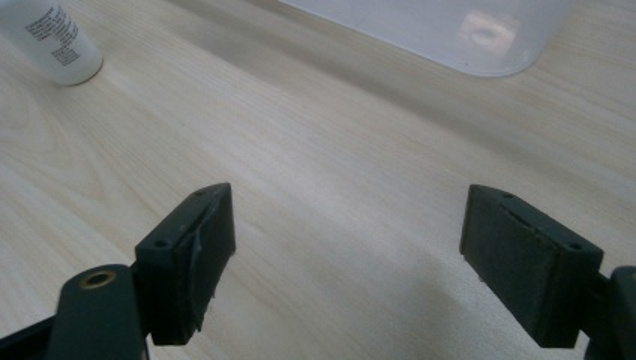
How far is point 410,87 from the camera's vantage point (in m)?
0.16

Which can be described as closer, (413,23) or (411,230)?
(411,230)

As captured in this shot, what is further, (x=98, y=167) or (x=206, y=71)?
(x=206, y=71)

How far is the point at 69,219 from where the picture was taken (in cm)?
14.7

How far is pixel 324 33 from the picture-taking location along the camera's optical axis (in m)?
0.19

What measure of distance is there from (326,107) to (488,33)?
98 mm

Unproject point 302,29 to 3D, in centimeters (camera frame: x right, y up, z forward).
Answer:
(-0.9, 8.8, 19.1)

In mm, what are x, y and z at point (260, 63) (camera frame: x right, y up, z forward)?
(-32, 65, 181)

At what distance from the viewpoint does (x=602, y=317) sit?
0.198 ft

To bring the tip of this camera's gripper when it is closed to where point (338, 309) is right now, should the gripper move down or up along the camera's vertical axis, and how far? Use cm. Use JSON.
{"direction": "down", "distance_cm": 4.1}

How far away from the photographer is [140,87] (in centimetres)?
18.2

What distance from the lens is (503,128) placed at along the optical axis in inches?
5.76

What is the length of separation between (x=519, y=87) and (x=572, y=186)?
2.12 inches

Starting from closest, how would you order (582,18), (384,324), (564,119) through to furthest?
(384,324) → (564,119) → (582,18)

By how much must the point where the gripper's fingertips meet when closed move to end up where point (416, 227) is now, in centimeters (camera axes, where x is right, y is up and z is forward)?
(3.0, -1.2, 1.7)

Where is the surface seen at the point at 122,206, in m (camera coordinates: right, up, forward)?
(-0.089, -0.012, 0.147)

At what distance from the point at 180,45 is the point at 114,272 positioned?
0.559 feet

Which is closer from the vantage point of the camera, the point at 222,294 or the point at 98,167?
the point at 222,294

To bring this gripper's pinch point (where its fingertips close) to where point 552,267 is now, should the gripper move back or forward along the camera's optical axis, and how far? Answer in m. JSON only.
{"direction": "back", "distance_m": 0.048}

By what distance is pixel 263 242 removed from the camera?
13.3 centimetres

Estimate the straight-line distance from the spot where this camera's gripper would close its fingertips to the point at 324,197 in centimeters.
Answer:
2.7

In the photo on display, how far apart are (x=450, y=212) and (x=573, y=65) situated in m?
0.10

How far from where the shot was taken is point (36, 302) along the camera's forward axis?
13.1cm

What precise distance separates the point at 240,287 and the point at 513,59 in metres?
0.17

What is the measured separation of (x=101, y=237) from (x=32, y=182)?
0.180ft

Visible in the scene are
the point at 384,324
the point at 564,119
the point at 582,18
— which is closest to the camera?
the point at 384,324

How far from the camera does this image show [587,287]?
0.208 ft
